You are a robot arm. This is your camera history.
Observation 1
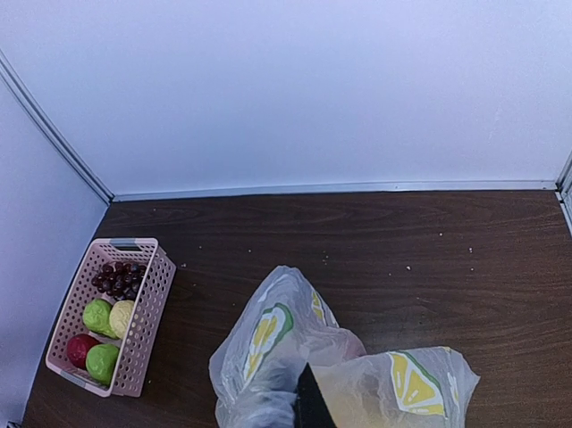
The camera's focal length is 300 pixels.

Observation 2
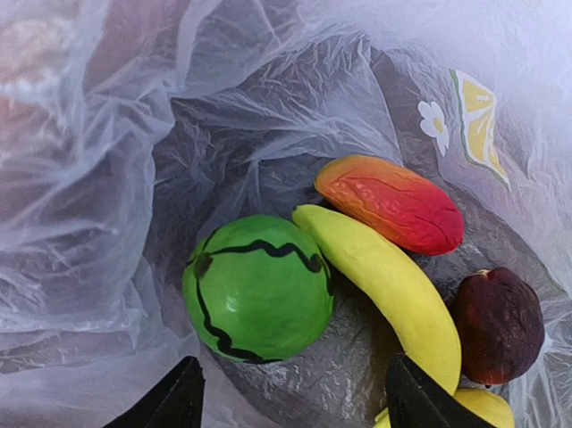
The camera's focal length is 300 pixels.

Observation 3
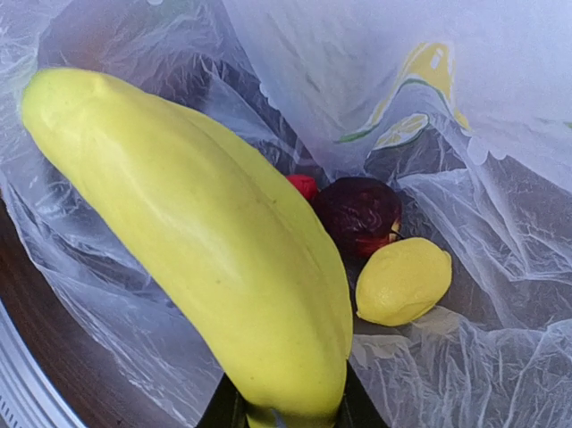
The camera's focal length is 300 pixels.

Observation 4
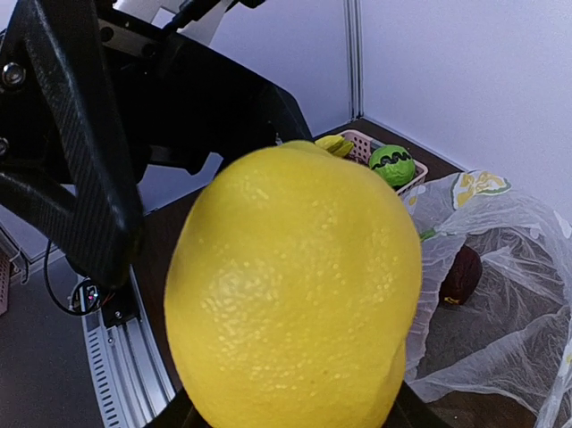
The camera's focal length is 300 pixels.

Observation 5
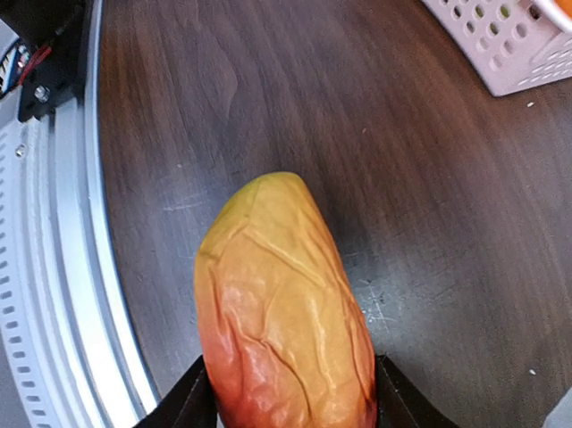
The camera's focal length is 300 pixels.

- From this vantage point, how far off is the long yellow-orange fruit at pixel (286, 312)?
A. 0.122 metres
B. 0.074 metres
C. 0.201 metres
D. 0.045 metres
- B
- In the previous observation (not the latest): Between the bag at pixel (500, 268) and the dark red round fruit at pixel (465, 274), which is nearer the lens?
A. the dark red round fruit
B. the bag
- A
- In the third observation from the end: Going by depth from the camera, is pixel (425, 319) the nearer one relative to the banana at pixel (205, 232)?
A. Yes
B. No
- B
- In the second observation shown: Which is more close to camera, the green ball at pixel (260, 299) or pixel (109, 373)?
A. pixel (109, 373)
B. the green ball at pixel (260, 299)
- B
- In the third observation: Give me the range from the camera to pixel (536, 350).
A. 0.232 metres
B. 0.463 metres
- A
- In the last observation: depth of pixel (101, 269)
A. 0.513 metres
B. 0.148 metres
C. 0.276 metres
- B
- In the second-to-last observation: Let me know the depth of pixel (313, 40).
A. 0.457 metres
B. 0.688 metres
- B
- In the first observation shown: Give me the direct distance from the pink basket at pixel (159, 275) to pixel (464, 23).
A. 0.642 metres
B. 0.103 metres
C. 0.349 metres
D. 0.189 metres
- A
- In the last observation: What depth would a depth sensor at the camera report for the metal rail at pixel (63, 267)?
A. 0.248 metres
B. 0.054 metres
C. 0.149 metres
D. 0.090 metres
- C
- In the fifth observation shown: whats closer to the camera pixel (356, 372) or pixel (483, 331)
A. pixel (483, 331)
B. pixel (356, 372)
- B
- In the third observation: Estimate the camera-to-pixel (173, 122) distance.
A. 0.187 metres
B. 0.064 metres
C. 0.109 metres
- B
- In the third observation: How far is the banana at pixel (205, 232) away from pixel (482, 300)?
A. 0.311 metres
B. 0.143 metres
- A
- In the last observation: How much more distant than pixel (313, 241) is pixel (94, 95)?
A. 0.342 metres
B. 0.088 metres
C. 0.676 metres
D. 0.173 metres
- B
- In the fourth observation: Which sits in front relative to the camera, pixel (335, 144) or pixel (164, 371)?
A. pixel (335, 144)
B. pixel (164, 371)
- B
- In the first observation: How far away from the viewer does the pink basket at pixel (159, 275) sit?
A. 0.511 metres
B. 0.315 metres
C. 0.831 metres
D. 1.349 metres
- A
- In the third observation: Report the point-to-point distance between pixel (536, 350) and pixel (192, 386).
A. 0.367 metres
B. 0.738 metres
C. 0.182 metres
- A
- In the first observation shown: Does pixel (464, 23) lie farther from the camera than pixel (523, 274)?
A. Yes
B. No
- B
